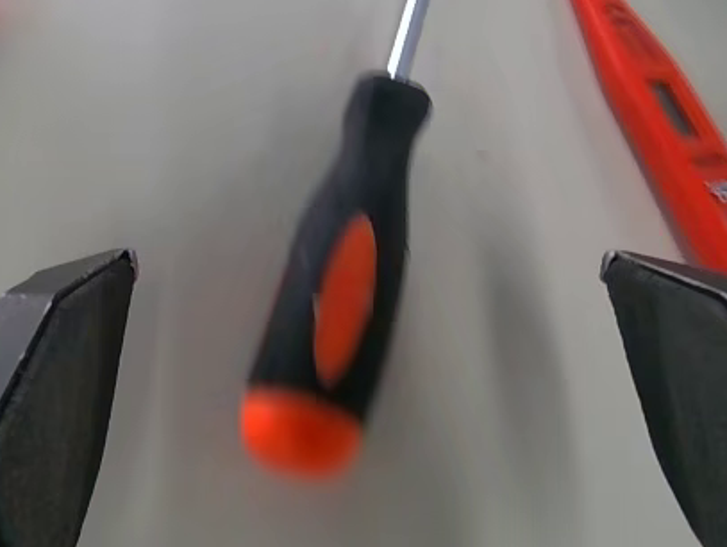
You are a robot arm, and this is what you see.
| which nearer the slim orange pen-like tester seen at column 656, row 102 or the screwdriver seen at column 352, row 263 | The screwdriver. |
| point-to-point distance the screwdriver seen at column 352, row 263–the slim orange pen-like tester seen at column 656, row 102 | 9 cm. |
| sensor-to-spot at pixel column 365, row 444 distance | 12 cm. |
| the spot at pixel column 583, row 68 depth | 17 cm. |
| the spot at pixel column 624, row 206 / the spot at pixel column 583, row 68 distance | 4 cm. |
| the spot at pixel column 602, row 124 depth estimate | 16 cm. |
